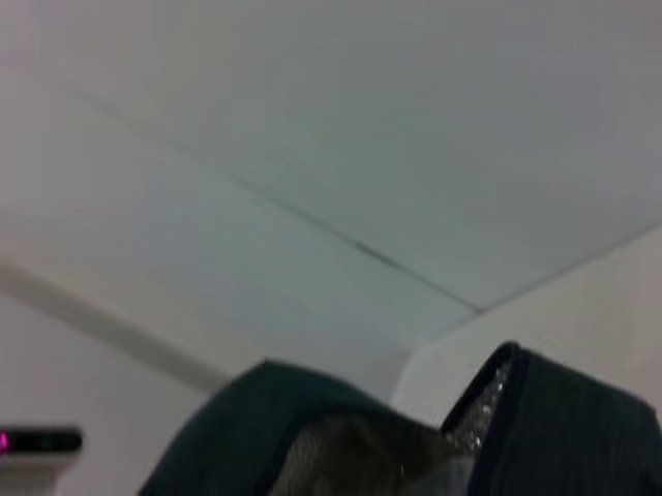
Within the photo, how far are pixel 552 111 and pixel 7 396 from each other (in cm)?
116.7

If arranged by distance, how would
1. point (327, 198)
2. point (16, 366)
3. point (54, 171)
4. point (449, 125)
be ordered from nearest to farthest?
point (449, 125) → point (327, 198) → point (54, 171) → point (16, 366)

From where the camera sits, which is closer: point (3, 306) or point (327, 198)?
point (327, 198)

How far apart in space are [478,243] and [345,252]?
141 mm

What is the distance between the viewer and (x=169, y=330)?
106.5 centimetres

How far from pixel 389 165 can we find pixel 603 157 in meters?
0.15

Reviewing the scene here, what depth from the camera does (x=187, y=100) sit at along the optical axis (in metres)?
0.50

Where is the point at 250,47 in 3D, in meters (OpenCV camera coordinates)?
(-0.059, -0.138, 0.427)

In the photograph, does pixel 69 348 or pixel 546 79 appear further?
pixel 69 348

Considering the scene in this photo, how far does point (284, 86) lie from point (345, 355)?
481 millimetres

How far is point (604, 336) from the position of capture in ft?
1.50

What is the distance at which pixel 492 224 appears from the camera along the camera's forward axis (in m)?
0.50

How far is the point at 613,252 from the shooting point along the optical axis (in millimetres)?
497

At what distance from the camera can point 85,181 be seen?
0.71 metres

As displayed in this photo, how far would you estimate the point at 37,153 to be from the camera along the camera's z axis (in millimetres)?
693

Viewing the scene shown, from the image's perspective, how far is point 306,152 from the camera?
50.4 cm

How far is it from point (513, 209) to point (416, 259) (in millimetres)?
127

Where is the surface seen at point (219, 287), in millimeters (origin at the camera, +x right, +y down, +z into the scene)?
(-155, 49, 822)

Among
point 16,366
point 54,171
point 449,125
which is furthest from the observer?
point 16,366

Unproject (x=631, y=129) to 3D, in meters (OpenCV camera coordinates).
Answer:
(0.177, -0.073, 0.381)

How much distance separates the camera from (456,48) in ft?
1.22

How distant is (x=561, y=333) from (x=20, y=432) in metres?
0.39
